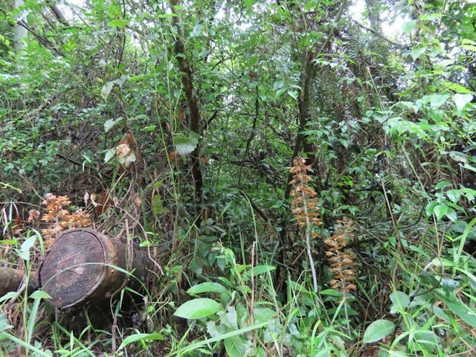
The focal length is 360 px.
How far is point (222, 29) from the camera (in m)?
1.574
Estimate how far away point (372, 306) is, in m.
1.497
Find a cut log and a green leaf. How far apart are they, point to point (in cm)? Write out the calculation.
Cut log: pixel (88, 267), depth ≈ 110.8 cm
Green leaf: pixel (197, 309), depth ≈ 108.5 cm
Offset across the image ≈ 35.8 cm
Depth offset = 110.8 − 108.5 = 2.3 cm
Distance = √(offset across the image² + depth offset²) = √(35.8² + 2.3²) = 35.9 cm
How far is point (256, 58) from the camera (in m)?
1.541
